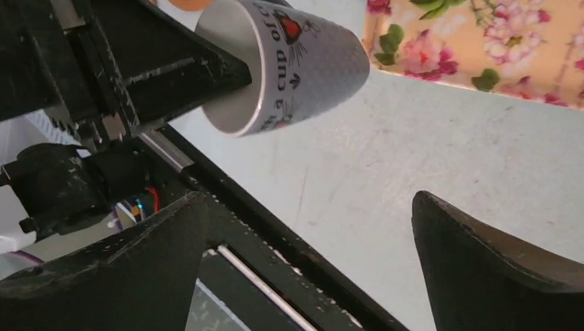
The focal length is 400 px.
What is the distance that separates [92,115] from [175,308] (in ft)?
0.289

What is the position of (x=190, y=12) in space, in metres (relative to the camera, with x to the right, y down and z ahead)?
(-0.102, -0.155, 0.398)

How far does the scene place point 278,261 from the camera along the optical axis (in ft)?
1.430

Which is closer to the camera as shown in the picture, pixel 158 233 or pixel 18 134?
pixel 158 233

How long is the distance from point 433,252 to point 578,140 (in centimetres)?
22.3

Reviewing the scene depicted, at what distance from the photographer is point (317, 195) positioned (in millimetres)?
388

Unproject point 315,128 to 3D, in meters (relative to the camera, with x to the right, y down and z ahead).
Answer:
(0.023, -0.035, 0.368)

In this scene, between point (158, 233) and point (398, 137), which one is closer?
point (158, 233)

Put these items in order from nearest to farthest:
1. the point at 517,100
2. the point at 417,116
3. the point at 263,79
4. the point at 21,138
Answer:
the point at 263,79, the point at 517,100, the point at 417,116, the point at 21,138

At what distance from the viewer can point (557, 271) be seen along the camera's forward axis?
0.070m

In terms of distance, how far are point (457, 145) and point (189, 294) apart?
250mm

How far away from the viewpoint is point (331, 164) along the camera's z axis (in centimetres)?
37.0

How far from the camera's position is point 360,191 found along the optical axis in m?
0.364

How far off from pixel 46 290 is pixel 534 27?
11.93 inches

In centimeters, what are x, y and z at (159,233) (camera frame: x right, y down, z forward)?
(-3.4, 1.7, 10.4)

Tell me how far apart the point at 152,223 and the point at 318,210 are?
0.954ft

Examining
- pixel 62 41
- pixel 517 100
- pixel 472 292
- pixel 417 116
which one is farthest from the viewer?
pixel 417 116

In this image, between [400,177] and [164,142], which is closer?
[400,177]

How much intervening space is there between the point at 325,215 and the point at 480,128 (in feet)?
0.544

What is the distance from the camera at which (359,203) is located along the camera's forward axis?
369 mm

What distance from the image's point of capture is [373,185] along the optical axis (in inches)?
13.99

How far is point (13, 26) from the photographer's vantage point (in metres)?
0.147

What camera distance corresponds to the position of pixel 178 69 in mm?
200
